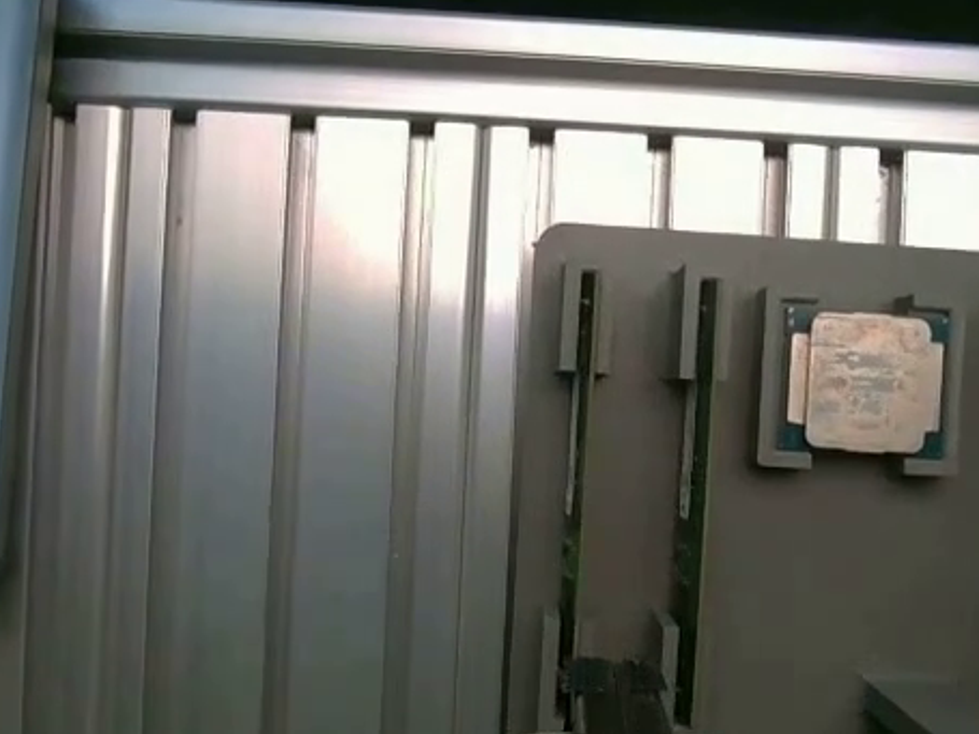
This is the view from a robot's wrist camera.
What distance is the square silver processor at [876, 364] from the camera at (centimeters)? 27cm
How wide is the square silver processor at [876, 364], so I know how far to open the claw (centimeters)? 4cm
